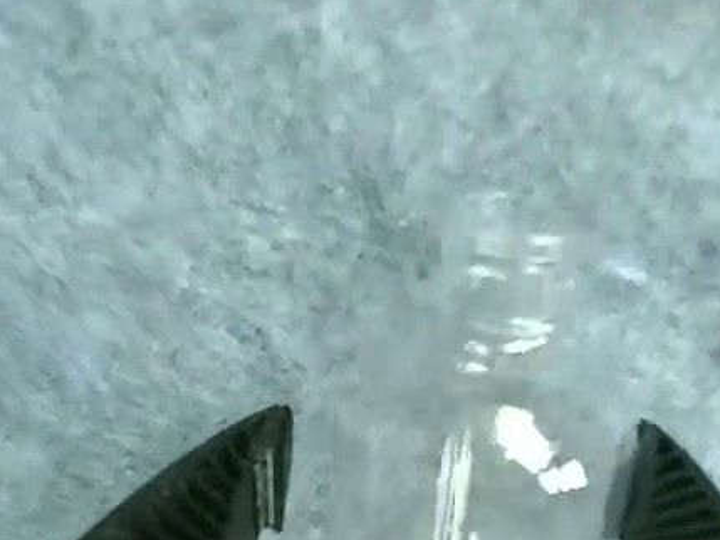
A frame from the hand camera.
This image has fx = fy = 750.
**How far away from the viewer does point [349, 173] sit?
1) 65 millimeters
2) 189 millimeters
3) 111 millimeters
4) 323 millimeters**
3) 111 millimeters

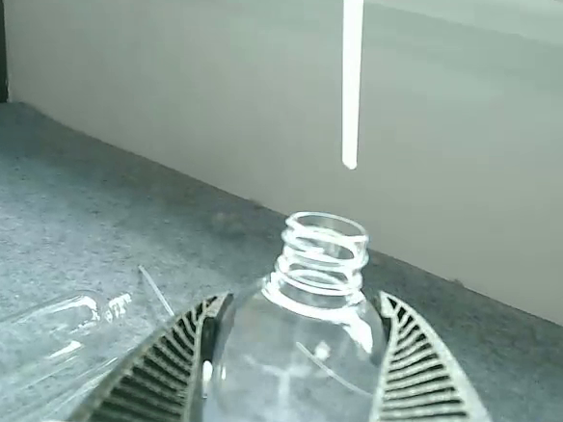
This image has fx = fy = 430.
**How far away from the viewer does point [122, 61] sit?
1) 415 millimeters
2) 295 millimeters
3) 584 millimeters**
3) 584 millimeters

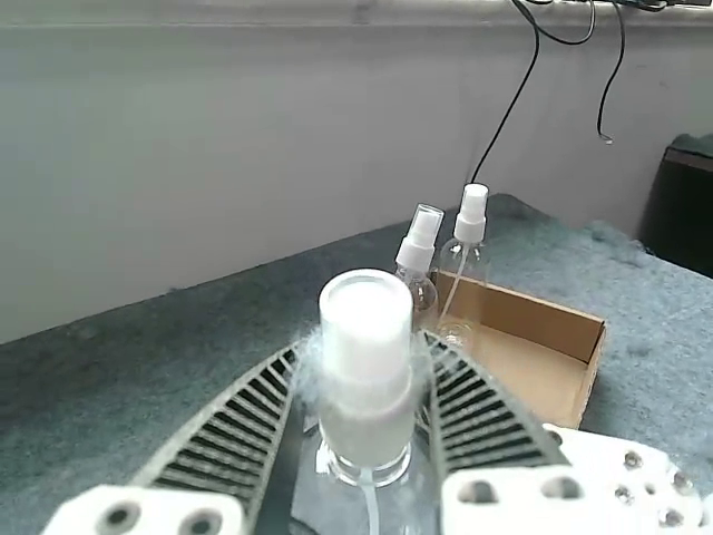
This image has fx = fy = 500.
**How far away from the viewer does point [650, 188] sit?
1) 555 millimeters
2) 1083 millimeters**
2) 1083 millimeters

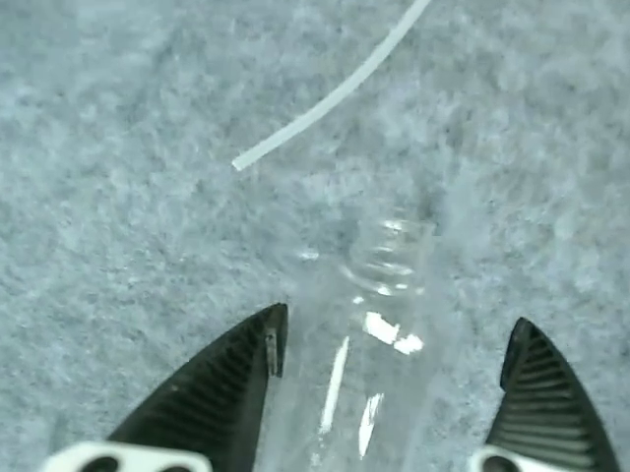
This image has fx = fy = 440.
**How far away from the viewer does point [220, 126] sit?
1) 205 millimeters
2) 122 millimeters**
2) 122 millimeters

